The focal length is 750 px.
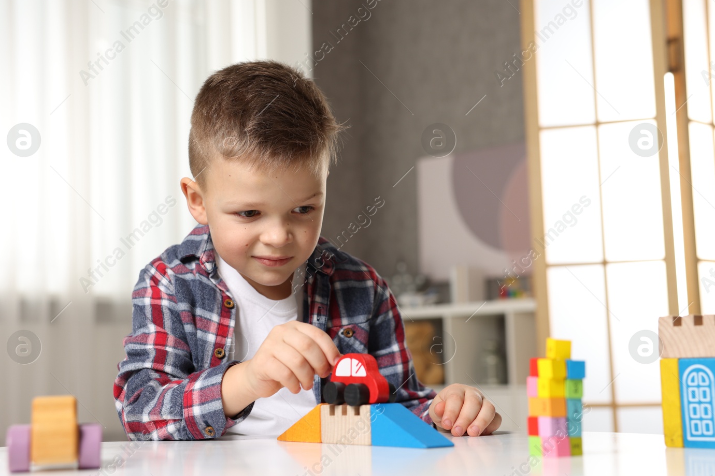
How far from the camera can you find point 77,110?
8.40ft

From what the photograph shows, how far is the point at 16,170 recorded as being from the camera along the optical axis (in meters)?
2.38

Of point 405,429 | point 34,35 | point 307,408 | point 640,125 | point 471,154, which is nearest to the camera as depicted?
point 405,429

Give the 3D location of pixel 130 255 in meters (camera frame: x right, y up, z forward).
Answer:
(-0.82, -0.06, 2.69)

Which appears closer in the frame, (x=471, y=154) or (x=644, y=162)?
(x=644, y=162)

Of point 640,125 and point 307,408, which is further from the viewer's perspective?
point 640,125

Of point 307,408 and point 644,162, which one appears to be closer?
point 307,408

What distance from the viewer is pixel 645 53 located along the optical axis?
295cm

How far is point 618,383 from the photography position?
2.91m

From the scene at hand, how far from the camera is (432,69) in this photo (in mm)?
3984

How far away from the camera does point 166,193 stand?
2.80 metres

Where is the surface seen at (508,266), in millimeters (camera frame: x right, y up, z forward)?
(706, -132, 3512)

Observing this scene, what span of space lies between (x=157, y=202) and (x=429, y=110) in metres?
1.72

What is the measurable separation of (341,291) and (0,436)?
1.63 m

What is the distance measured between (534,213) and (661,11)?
2.95ft

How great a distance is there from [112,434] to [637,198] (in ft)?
7.04

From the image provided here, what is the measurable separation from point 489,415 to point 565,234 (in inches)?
89.9

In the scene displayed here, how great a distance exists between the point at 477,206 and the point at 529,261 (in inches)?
16.4

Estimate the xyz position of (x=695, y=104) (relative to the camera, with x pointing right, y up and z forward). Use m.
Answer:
(1.31, 0.52, 2.94)

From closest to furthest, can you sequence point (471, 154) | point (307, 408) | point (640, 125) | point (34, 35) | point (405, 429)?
point (405, 429)
point (307, 408)
point (34, 35)
point (640, 125)
point (471, 154)

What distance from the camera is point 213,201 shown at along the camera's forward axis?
103 cm

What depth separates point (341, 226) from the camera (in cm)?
402

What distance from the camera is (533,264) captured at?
3.06 metres
